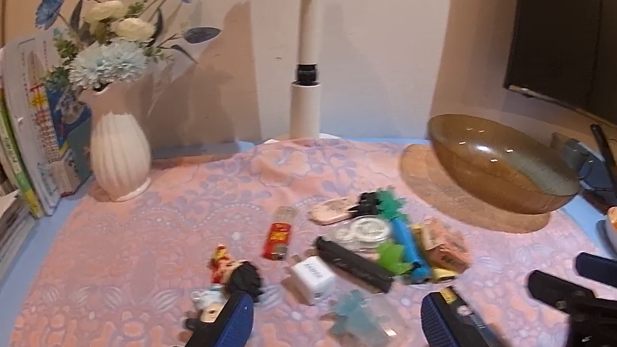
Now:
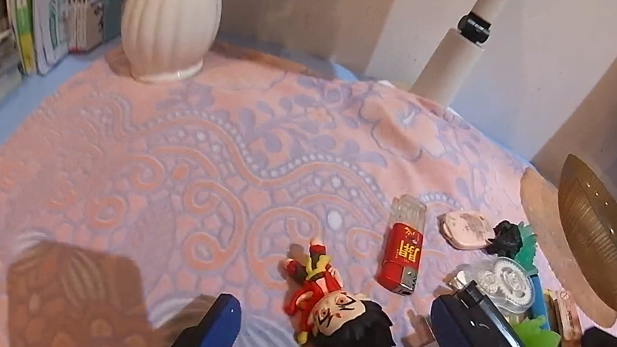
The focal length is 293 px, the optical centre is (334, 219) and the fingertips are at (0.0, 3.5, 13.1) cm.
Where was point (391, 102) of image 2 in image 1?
[269, 154]
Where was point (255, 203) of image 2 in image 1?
[193, 241]
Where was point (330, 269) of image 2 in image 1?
[225, 254]
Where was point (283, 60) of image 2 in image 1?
[199, 156]
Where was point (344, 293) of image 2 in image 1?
[229, 260]
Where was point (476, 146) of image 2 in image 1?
[343, 153]
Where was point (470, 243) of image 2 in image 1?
[332, 218]
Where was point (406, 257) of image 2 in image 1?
[276, 239]
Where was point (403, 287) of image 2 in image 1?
[275, 254]
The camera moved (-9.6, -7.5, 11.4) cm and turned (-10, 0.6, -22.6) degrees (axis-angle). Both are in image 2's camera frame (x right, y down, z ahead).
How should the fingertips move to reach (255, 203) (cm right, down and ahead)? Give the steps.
Same point in image 1: (193, 241)
Lens distortion: noticeable, but triangulation still works here
With the camera's turn undone = (193, 241) rotated by (10, -0.6, 22.6) degrees = (199, 133)
Parallax in y = 133 - 203 = -70 px
Pixels from centre = 133 - 219 = -86 px
Depth = (focal length * move down - pixels from centre * move ahead) / parallax = (293 * (-7.5) - (-86) * 11.4) / (-70) = (-2197.5 - (-980.4)) / (-70) = -1217.1 / (-70) = 17.4 cm
Right of the camera = (x - centre x) * depth / focal length = (255 - 334) * 17.4 / 293 = -4.7 cm
Down from the camera = (y - centre y) * depth / focal length = (203 - 219) * 17.4 / 293 = -1.0 cm
Offset = (right, down, depth) - fingertips = (-4.7, -1.0, 17.4) - (0.0, 3.5, 13.1) = (-4.7, -4.5, 4.3) cm
Between the fingers? no
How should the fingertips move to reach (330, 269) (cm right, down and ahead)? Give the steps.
Same point in image 1: (225, 254)
Lens distortion: small
With the camera's turn undone = (225, 254) rotated by (10, -0.6, 22.6) degrees = (226, 158)
Parallax in y = 158 - 269 = -111 px
Pixels from centre = 158 - 219 = -61 px
Depth = (focal length * move down - pixels from centre * move ahead) / parallax = (293 * (-7.5) - (-61) * 11.4) / (-111) = (-2197.5 - (-695.4)) / (-111) = -1502.1 / (-111) = 13.5 cm
Right of the camera = (x - centre x) * depth / focal length = (330 - 334) * 13.5 / 293 = -0.2 cm
Down from the camera = (y - centre y) * depth / focal length = (269 - 219) * 13.5 / 293 = 2.3 cm
Offset = (right, down, depth) - fingertips = (-0.2, 2.3, 13.5) - (0.0, 3.5, 13.1) = (-0.2, -1.2, 0.4) cm
Between the fingers? maybe
